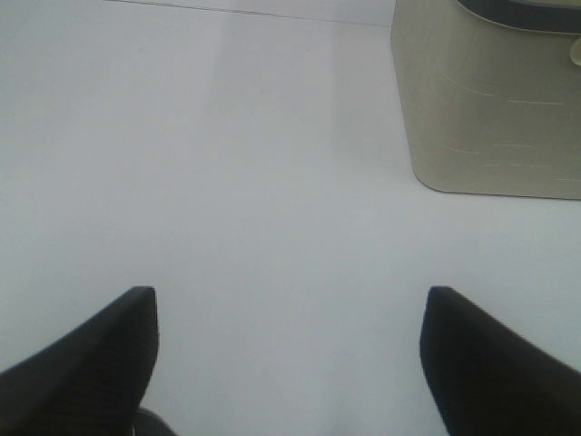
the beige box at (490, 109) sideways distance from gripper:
17.0 centimeters to the right
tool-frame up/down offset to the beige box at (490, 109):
0.9 centimeters up
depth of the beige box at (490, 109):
37.7 centimeters
